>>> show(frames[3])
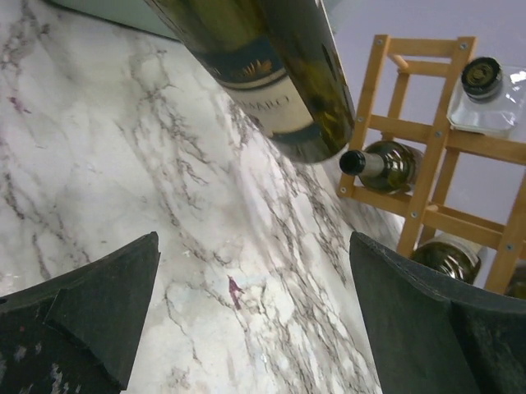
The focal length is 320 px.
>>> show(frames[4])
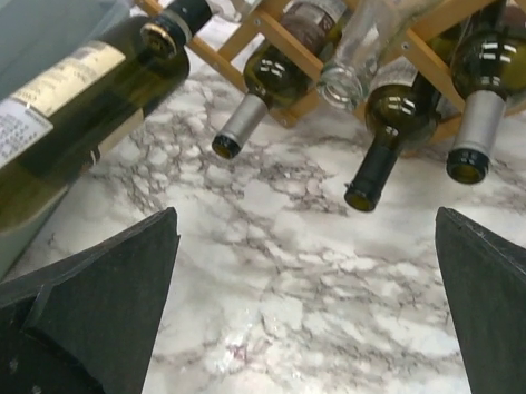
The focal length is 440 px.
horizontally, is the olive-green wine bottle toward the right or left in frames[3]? right
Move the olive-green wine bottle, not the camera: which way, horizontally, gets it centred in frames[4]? right
